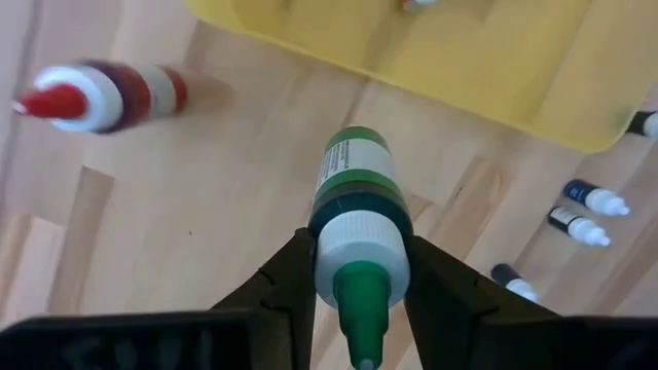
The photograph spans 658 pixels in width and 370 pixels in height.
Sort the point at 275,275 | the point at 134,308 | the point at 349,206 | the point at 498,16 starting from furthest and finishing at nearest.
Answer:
the point at 134,308
the point at 498,16
the point at 349,206
the point at 275,275

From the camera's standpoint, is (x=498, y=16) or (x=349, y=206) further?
(x=498, y=16)

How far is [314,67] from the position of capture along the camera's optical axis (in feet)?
0.756

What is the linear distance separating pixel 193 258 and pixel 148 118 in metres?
0.130

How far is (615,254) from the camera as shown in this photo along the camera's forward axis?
0.298 meters

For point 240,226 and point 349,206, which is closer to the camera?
point 349,206

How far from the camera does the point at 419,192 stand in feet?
0.872

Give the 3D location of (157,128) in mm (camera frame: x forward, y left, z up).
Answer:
(236, 124, 42)

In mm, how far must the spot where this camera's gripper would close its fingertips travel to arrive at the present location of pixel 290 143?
152

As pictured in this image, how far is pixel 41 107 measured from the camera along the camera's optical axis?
12.4cm

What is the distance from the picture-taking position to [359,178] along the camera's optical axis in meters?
0.110

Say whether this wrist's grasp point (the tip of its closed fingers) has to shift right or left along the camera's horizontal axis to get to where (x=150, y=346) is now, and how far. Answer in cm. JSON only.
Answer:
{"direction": "left", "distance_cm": 3.0}

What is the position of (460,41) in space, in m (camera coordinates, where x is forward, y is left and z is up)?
(0.232, -0.090, 0.103)

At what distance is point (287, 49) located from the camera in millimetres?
225

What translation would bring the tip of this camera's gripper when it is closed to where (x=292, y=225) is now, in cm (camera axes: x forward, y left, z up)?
(15.7, 4.2, -1.1)

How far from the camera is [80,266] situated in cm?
26.5

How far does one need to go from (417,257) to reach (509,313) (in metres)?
0.030

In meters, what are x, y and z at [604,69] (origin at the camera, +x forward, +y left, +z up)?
(0.245, -0.203, 0.089)

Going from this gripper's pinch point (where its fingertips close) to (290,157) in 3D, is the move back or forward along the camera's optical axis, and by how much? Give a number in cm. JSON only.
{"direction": "forward", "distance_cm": 14.0}

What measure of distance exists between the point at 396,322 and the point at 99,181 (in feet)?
0.893

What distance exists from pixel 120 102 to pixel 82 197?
14.0 cm

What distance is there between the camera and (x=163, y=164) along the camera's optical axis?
244mm

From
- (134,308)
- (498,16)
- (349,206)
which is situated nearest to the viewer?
(349,206)

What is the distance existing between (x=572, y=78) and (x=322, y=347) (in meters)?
0.304

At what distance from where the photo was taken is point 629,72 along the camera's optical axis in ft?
0.810

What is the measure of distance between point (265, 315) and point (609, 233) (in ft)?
1.155

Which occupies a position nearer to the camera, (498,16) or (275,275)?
(275,275)
